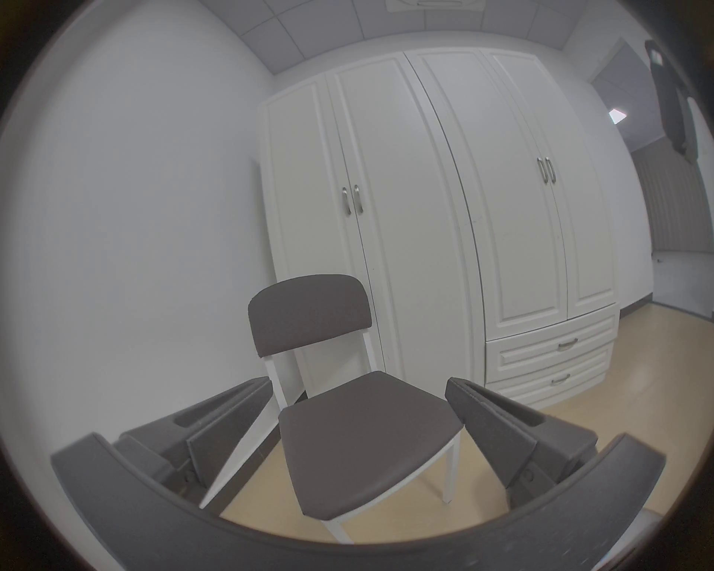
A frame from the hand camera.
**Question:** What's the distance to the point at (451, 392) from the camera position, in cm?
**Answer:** 8.5 centimetres

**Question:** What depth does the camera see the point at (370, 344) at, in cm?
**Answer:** 67.5 centimetres

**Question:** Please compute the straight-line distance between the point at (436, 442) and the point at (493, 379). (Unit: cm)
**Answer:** 51.8 centimetres

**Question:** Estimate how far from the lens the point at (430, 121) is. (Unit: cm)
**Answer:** 56.9 centimetres

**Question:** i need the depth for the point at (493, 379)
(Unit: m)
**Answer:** 0.629 metres

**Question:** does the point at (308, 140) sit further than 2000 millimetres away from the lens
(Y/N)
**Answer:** N

